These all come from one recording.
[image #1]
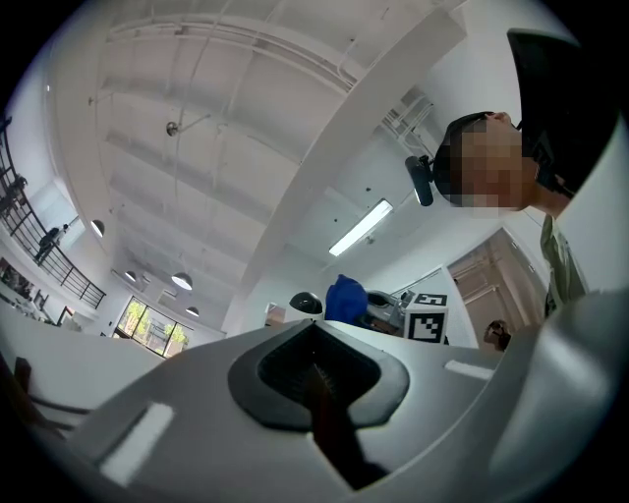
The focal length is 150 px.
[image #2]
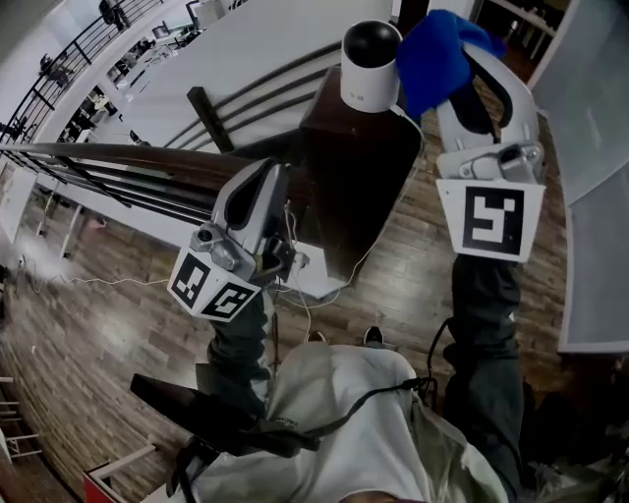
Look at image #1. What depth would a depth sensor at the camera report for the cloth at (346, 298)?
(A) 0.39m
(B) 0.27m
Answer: B
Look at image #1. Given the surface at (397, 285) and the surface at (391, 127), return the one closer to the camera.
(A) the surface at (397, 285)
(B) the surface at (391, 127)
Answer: B
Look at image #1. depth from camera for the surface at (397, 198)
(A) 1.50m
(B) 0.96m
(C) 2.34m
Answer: C
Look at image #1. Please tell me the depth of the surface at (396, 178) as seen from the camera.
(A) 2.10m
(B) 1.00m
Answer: A
